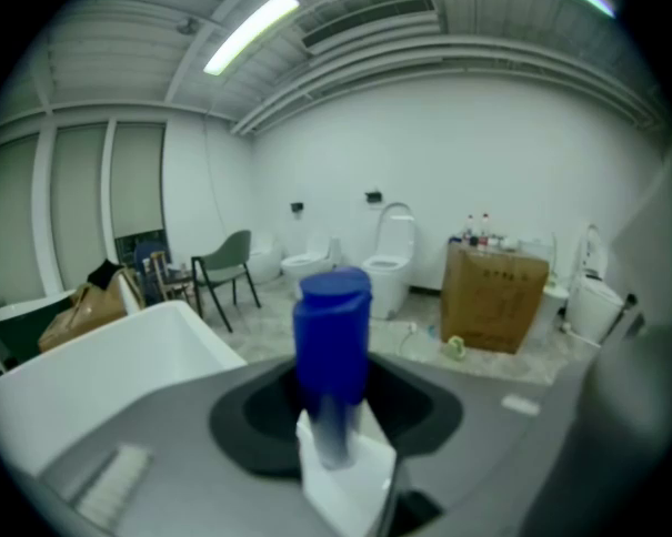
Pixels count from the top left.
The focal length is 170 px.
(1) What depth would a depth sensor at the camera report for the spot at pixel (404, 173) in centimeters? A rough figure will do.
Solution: 152 centimeters, roughly.
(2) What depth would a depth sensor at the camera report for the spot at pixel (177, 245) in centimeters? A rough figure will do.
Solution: 177 centimeters, roughly.
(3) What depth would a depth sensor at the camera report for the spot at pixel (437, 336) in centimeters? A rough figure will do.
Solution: 104 centimeters, roughly.
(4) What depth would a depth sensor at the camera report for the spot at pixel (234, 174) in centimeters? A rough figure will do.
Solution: 230 centimeters, roughly.
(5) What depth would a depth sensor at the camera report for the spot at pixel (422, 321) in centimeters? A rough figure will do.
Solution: 124 centimeters, roughly.
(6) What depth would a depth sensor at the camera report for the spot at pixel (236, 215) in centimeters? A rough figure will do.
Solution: 245 centimeters, roughly.
